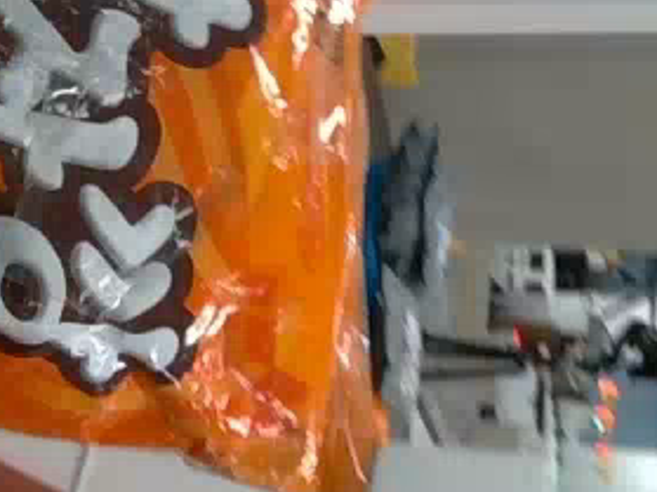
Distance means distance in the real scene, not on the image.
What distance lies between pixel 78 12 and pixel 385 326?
120.3cm

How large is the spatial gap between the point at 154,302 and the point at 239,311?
21mm

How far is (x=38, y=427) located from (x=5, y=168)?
0.170 ft

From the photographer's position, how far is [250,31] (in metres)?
0.197

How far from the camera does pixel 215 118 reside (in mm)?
195

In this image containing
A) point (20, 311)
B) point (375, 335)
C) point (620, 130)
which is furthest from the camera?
point (620, 130)

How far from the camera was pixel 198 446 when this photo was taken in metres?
0.200

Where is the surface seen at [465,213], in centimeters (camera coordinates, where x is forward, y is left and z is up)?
(207.0, -30.0, 7.6)

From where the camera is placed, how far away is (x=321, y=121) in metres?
0.210

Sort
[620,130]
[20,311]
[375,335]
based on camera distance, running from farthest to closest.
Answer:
[620,130]
[375,335]
[20,311]

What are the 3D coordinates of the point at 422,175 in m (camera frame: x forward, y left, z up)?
(1.404, -0.141, 0.108)

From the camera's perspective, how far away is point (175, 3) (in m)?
0.190

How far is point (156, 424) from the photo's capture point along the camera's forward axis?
0.195 m

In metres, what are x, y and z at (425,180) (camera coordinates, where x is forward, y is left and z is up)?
(1.407, -0.145, 0.101)

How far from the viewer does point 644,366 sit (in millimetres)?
1944

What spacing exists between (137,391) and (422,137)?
1256 mm

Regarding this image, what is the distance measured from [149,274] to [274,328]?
33 mm

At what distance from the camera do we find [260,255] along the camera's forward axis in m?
0.203

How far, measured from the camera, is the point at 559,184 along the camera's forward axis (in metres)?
1.932

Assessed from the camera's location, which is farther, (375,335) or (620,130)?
(620,130)

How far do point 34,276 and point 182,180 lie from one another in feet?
0.118

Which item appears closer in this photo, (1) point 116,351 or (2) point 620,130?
(1) point 116,351
